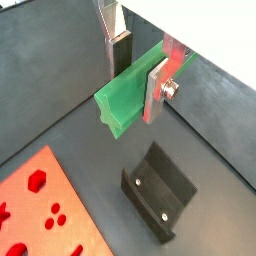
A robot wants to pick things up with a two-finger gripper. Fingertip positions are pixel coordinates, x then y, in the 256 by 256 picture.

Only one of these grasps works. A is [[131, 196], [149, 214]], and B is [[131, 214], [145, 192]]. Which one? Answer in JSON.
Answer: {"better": "B", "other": "too_narrow"}

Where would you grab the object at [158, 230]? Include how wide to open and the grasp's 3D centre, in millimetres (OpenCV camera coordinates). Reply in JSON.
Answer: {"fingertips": [[137, 216], [147, 202]], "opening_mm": 29, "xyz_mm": [35, 117, 303]}

